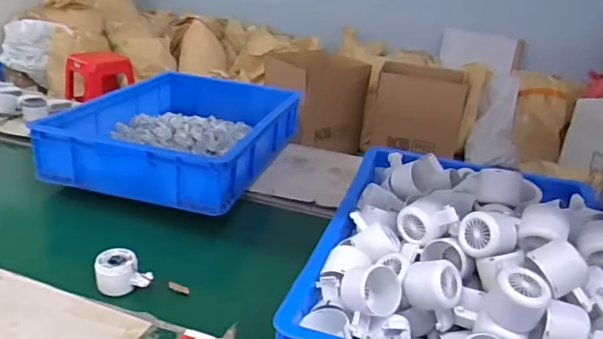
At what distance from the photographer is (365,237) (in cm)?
72.2

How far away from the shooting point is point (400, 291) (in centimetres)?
62.3

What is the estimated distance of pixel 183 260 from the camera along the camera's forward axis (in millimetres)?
1131

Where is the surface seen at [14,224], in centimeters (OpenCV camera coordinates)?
(-60.7, 11.6, 111.0)

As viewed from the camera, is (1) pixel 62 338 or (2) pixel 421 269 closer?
(2) pixel 421 269

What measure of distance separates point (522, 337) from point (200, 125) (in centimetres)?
87.5

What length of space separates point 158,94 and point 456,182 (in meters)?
0.951

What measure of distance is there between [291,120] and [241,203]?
39.9 centimetres

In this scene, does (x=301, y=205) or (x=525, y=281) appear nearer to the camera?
(x=525, y=281)

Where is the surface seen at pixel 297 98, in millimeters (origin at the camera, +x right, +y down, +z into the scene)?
(-12, -196, 1452)

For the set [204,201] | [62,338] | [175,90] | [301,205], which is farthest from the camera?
[175,90]

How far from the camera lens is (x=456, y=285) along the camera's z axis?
0.642m

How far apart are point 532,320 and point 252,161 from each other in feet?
2.387

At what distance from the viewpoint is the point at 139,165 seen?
991mm

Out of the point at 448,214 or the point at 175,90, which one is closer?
the point at 448,214

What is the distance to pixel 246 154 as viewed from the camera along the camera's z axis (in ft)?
3.600

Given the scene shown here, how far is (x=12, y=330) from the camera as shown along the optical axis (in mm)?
723

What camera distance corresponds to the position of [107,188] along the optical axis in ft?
3.430

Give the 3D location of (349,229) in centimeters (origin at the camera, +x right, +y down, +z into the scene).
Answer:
(7.0, 8.7, 75.8)

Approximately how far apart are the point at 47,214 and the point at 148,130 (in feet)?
0.976

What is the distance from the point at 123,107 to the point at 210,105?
0.918ft

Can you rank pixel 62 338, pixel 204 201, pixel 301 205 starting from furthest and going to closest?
pixel 301 205
pixel 204 201
pixel 62 338

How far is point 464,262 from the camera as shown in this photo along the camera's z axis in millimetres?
672
